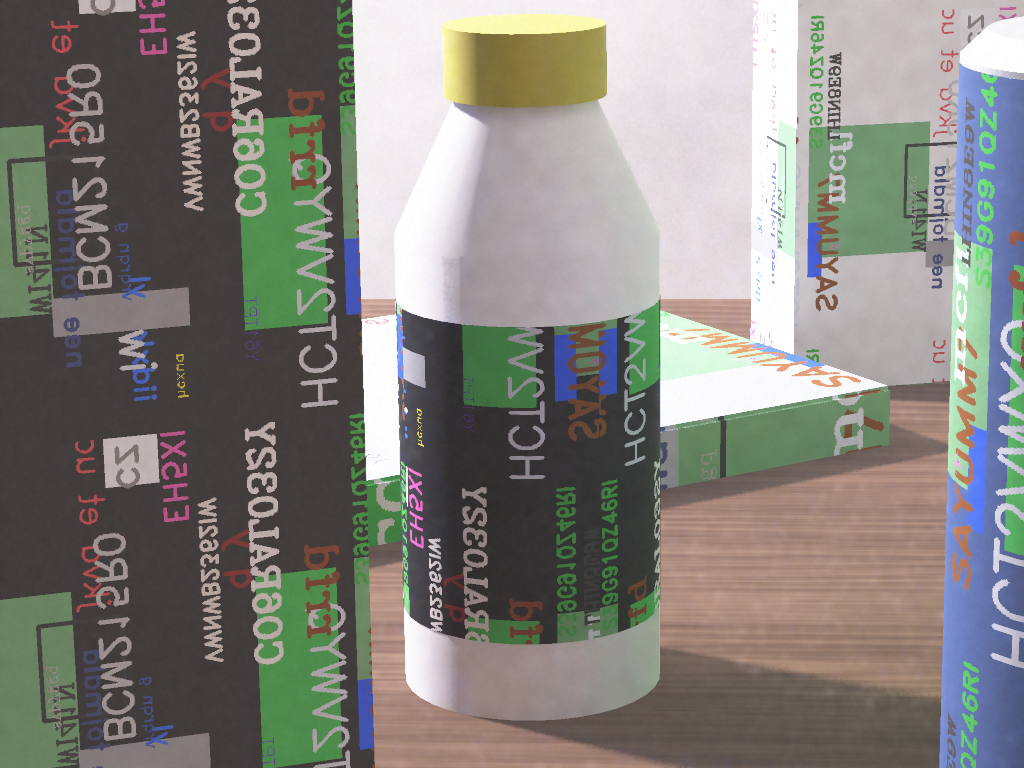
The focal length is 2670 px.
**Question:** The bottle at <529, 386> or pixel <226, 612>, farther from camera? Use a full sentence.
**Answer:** Between the bottle at <529, 386> and pixel <226, 612>, the object deeper in the scene is the bottle at <529, 386>.

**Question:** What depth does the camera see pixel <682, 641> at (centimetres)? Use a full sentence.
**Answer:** In this image, the depth of pixel <682, 641> is roughly 53.4 cm.

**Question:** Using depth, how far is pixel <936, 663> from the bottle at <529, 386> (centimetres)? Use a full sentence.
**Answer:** The vector from pixel <936, 663> to the bottle at <529, 386> has a length of 10.5 cm.

